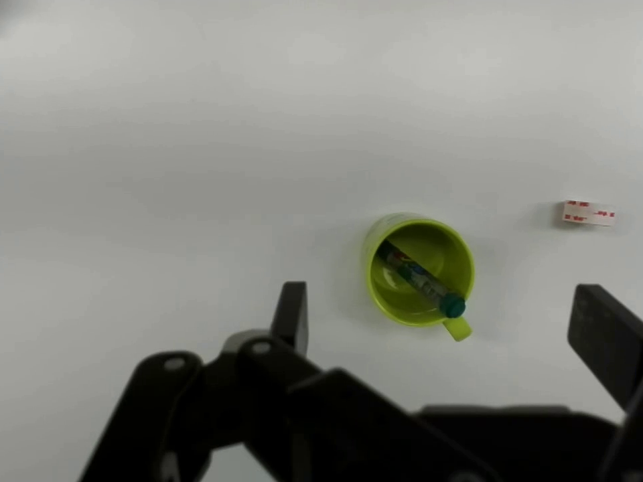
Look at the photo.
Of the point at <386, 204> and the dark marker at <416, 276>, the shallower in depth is the dark marker at <416, 276>.
